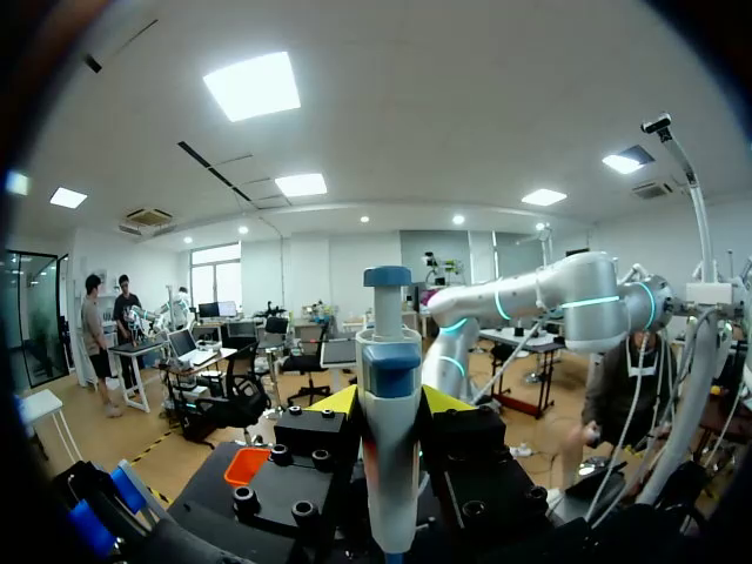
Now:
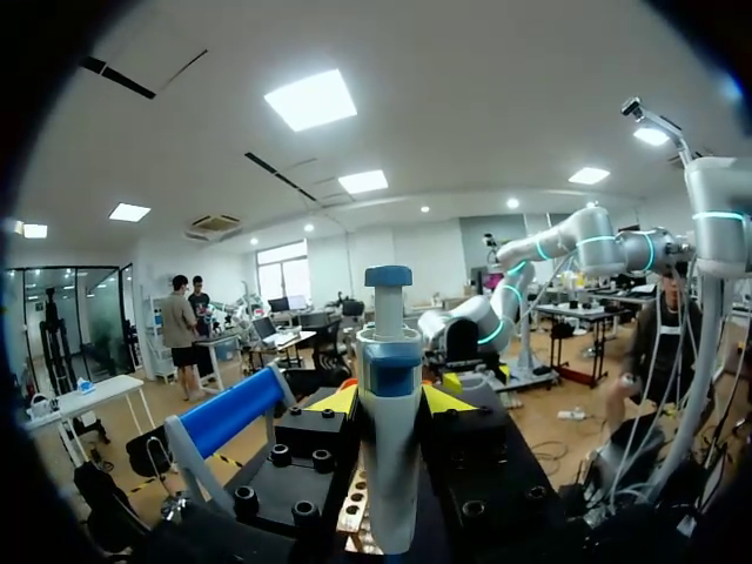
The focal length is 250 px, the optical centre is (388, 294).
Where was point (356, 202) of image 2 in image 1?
[293, 206]
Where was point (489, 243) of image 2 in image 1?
[429, 263]
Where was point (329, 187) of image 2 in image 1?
[265, 187]
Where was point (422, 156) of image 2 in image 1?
[367, 162]
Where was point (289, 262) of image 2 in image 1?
[222, 265]
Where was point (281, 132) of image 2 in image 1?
[217, 121]
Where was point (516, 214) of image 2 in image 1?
[460, 230]
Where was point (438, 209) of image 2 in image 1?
[379, 220]
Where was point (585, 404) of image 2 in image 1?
[531, 439]
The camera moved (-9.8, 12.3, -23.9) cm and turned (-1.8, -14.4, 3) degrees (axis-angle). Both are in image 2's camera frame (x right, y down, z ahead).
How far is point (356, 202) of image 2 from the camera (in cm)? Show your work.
Same point in image 1: (293, 206)
Lens distortion: too large to triangulate
Estimated depth ≈ 401.1 cm
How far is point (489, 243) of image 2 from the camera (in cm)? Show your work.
Same point in image 1: (429, 263)
Lens distortion: too large to triangulate
Estimated depth ≈ 238.1 cm
